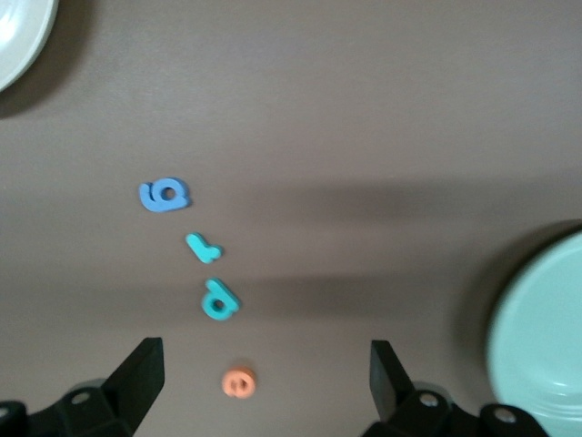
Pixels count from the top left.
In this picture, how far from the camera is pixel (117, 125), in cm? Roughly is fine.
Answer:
25 centimeters.
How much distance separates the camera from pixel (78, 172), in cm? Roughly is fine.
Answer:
26 centimeters.
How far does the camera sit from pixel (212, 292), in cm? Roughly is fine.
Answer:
28 centimeters.
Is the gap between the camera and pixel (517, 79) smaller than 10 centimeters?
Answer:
No.
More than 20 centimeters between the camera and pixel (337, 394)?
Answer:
Yes.
